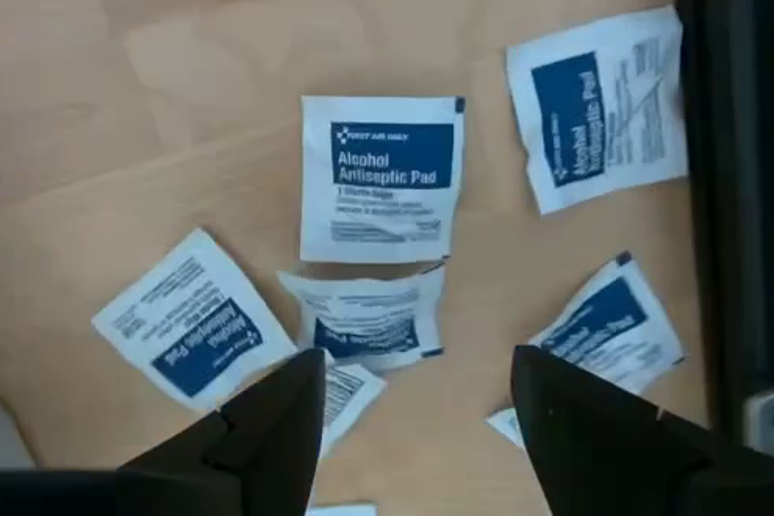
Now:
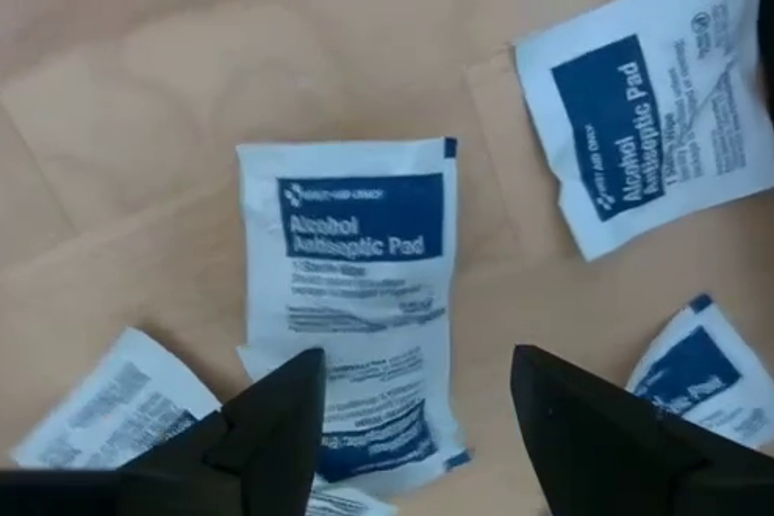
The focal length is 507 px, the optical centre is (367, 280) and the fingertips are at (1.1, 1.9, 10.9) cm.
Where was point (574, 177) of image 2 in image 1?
[539, 152]
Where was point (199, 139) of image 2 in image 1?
[271, 89]
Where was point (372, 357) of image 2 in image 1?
[392, 261]
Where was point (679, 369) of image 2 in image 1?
[603, 307]
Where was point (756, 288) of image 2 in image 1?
[663, 251]
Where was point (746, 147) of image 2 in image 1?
[665, 144]
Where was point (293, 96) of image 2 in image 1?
[341, 64]
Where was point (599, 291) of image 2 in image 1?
[549, 240]
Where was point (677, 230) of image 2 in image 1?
[610, 200]
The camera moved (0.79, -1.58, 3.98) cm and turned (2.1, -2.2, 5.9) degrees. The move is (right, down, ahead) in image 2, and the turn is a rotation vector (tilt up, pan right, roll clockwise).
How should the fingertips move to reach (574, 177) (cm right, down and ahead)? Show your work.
Same point in image 1: (539, 152)
Lens distortion: small
Corrected for the turn = (539, 152) rotated by (-2.1, 2.2, -5.9) degrees = (546, 152)
Parallax in x = 546 - 574 = -28 px
Pixels from centre = 546 - 367 = 179 px
Depth = (focal length * move right - pixels from centre * move ahead) / parallax = (507 * 0.79 - 179 * 3.98) / (-28) = (400.53 - 712.42) / (-28) = -311.89 / (-28) = 11.1 cm
Right of the camera = (x - centre x) * depth / focal length = (574 - 367) * 11.1 / 507 = 4.5 cm
Down from the camera = (y - centre y) * depth / focal length = (177 - 280) * 11.1 / 507 = -2.3 cm
Offset = (right, down, depth) - fingertips = (4.5, -2.3, 11.1) - (1.1, 1.9, 10.9) = (3.4, -4.2, 0.2) cm
Is that point where the fingertips would close? no
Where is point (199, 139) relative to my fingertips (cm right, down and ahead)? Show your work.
Same point in image 1: (271, 89)
Lens distortion: small
Corrected for the turn = (271, 89) rotated by (-2.1, 2.2, -5.9) degrees = (274, 121)
Parallax in x = 274 - 199 = 75 px
Pixels from centre = 274 - 367 = -93 px
Depth = (focal length * move right - pixels from centre * move ahead) / parallax = (507 * 0.79 - (-93) * 3.98) / 75 = (400.53 - (-370.14)) / 75 = 770.67 / 75 = 10.3 cm
Right of the camera = (x - centre x) * depth / focal length = (199 - 367) * 10.3 / 507 = -3.4 cm
Down from the camera = (y - centre y) * depth / focal length = (139 - 280) * 10.3 / 507 = -2.9 cm
Offset = (right, down, depth) - fingertips = (-3.4, -2.9, 10.3) - (1.1, 1.9, 10.9) = (-4.5, -4.8, -0.6) cm
Is that point where the fingertips would close? no
